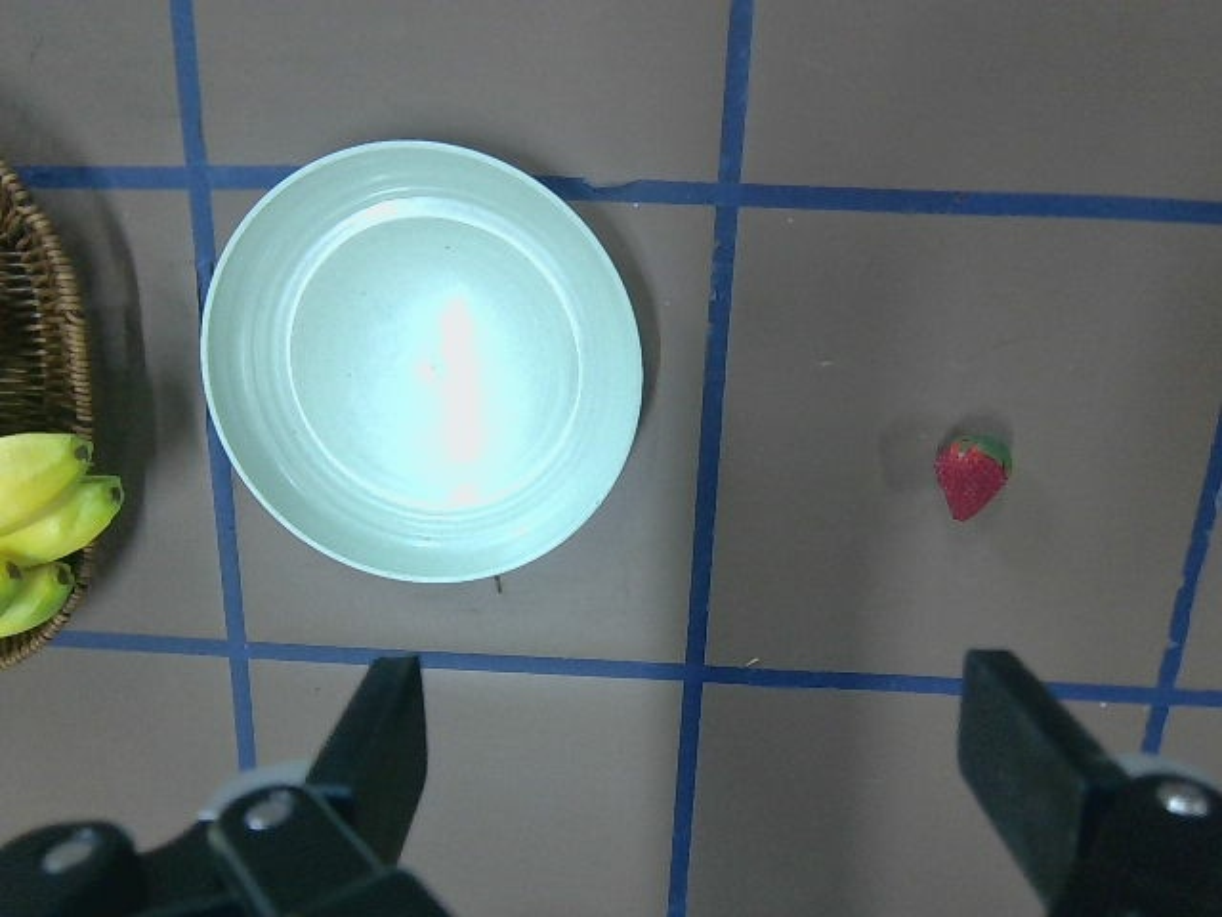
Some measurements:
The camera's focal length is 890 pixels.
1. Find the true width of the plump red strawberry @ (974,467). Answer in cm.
3.1 cm
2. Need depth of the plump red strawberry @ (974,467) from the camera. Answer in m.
0.397 m
